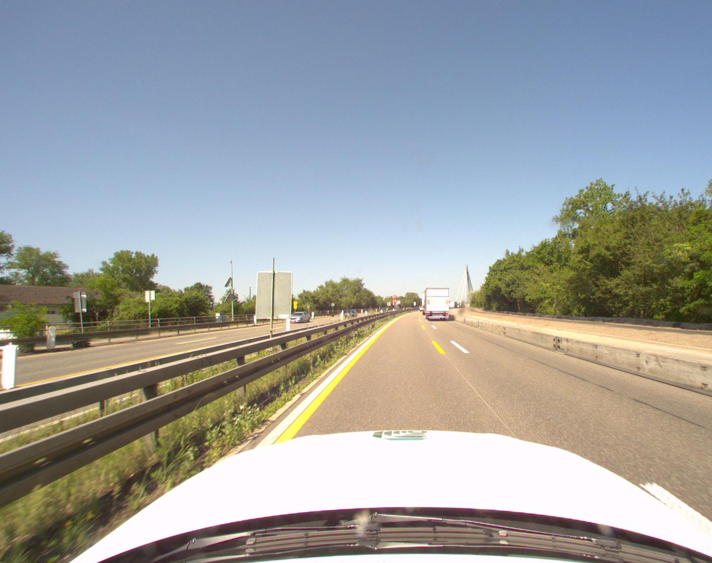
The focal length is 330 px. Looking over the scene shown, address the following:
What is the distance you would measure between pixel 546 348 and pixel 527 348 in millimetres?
600

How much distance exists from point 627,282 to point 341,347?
23595mm

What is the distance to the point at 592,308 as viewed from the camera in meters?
27.7

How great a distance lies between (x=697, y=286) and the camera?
16953 mm

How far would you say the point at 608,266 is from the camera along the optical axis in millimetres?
23643

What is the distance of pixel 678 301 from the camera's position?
58.7ft

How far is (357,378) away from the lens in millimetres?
6943

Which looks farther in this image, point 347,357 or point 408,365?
point 347,357

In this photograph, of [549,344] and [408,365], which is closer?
[408,365]

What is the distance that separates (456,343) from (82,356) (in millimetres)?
16321

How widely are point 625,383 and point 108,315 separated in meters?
37.1

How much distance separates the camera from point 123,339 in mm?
24825

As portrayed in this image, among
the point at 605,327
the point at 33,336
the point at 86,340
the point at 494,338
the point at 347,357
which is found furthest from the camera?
the point at 86,340

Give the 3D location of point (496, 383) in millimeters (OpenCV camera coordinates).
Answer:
(2719, 1938, 6018)

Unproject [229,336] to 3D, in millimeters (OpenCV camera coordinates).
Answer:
(-8815, 3938, 24710)

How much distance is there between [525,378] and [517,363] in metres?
1.79

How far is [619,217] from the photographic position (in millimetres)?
22634

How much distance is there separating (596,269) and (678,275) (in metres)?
8.37

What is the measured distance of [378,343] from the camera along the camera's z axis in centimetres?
1346

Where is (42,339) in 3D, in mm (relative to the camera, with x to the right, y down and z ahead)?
(-15106, 2852, 18097)

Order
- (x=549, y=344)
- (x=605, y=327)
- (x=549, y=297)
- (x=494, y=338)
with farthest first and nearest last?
(x=549, y=297) → (x=605, y=327) → (x=494, y=338) → (x=549, y=344)

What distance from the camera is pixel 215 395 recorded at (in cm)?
383

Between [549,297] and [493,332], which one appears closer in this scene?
[493,332]
